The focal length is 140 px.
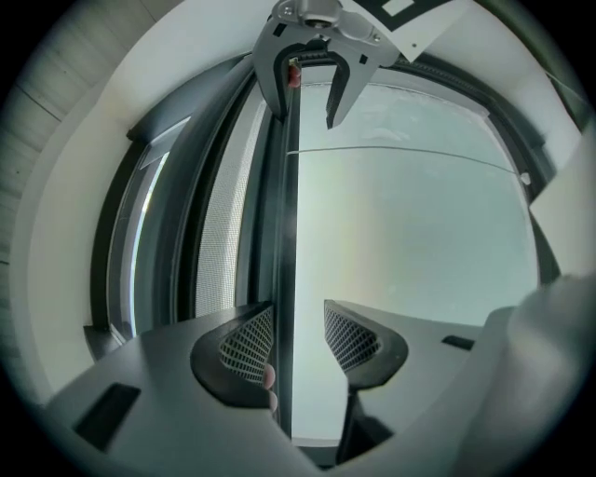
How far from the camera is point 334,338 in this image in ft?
0.311

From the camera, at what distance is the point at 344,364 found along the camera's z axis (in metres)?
0.082

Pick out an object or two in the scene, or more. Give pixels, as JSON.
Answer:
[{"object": "fine mesh insect screen", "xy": [216, 241]}]

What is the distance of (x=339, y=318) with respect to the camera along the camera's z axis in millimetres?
90
